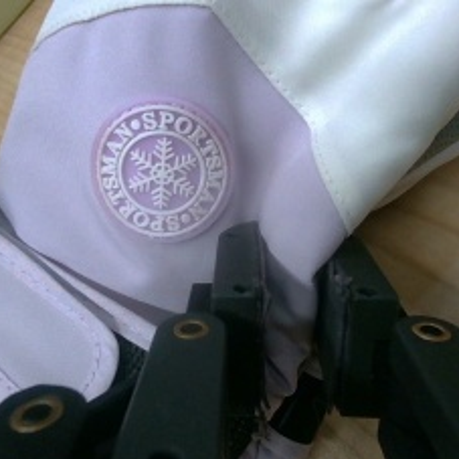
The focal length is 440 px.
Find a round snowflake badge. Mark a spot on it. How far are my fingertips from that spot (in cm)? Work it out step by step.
Where the fingertips would meet: pixel (276, 267), depth: about 11.2 cm
Round snowflake badge: pixel (160, 170), depth: about 8.5 cm
Ahead = object depth - fingertip depth = 8.5 - 11.2 = -2.7 cm
Right of the fingertips: about -2.5 cm
Down from the fingertips: about -2.0 cm
Distance = sqrt(ahead^2 + right^2 + down^2) = sqrt((-2.7)^2 + (-2.5)^2 + (-2.0)^2) = 4.2 cm
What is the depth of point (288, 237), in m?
0.088
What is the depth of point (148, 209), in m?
0.087
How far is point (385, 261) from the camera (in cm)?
13.6
